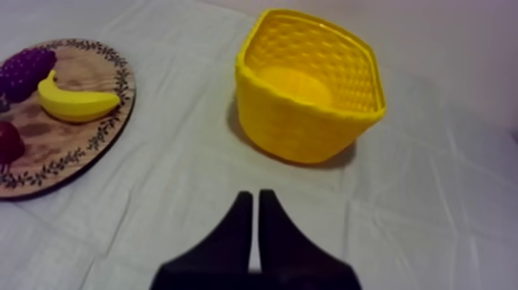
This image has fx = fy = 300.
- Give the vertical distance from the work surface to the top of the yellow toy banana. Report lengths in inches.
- 1.5 inches
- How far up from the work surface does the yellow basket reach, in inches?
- 4.2 inches
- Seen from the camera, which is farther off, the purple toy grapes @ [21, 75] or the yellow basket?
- The yellow basket
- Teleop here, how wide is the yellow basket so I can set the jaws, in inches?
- 6.4 inches
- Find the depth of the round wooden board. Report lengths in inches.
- 11.4 inches
